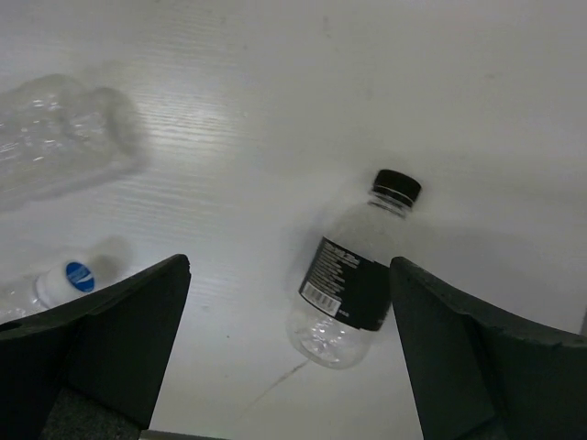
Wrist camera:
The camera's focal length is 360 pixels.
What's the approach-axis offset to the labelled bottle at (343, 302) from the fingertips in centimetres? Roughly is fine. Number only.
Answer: 2
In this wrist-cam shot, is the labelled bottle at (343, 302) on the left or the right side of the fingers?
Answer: right
